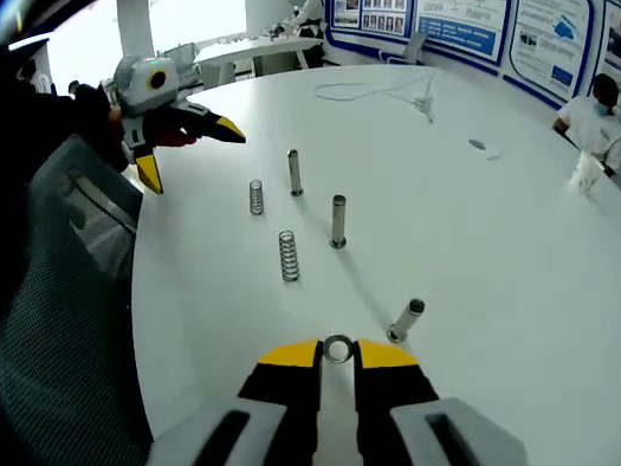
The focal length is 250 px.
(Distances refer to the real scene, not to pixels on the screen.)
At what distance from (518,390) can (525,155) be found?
1.612ft

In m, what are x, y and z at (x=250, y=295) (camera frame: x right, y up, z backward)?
(-0.056, -0.057, -0.221)

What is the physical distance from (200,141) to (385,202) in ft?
1.21

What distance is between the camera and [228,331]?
0.20 metres

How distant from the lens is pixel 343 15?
2.93 m

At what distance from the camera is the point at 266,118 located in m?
0.48

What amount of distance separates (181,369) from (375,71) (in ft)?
3.26

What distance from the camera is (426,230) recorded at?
10.13 inches

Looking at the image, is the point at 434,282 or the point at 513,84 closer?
the point at 434,282

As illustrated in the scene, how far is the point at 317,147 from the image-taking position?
1.256 feet

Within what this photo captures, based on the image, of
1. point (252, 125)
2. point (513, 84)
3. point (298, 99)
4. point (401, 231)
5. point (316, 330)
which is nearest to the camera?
point (316, 330)

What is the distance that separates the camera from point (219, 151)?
39.7 cm

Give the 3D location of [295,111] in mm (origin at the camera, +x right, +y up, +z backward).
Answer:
(-38, 260, -492)

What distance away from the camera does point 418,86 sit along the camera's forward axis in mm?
635

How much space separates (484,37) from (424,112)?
6.762 ft

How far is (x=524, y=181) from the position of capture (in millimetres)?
310

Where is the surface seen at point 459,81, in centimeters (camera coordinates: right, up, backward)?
(61.9, 65.3, -77.6)

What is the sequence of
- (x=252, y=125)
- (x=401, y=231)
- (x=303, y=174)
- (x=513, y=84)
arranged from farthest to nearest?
(x=513, y=84)
(x=252, y=125)
(x=303, y=174)
(x=401, y=231)

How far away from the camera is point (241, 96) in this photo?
60.7cm

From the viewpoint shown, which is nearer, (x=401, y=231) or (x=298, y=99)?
(x=401, y=231)

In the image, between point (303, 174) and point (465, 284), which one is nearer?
point (465, 284)

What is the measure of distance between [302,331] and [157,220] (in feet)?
0.80

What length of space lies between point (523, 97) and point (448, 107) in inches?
68.14
